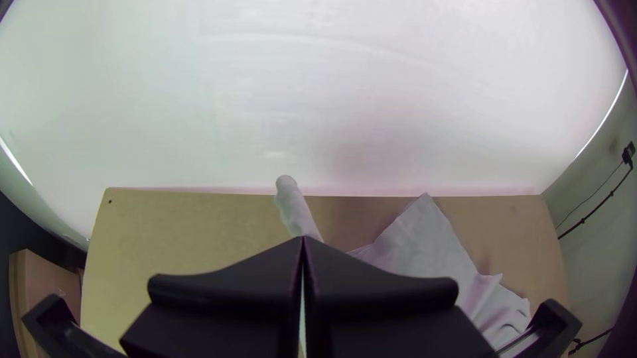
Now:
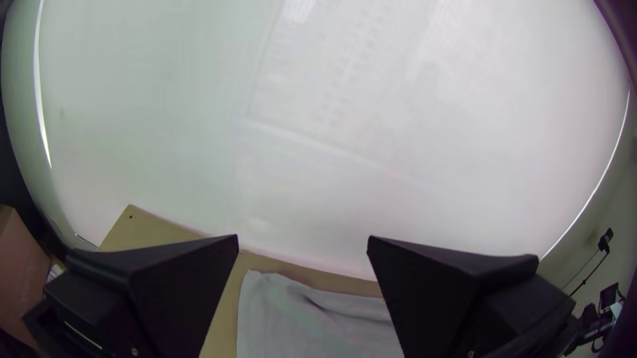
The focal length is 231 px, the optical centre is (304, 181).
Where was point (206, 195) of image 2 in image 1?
[175, 143]
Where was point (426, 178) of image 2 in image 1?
[456, 53]
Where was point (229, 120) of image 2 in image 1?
[161, 37]
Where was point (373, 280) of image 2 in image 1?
[410, 196]
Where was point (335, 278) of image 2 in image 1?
[363, 202]
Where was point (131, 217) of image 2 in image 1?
[110, 201]
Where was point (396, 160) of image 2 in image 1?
[412, 28]
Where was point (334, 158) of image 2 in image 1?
[321, 39]
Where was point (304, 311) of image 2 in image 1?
hidden
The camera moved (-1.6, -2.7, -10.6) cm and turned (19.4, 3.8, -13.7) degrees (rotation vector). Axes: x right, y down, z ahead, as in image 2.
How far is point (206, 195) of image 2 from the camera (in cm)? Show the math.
Match in image 1: (175, 143)
Lens distortion: too large to triangulate
Depth ≈ 37.6 cm
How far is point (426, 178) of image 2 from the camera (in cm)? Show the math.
Match in image 1: (456, 53)
Lens distortion: too large to triangulate
Depth ≈ 34.0 cm
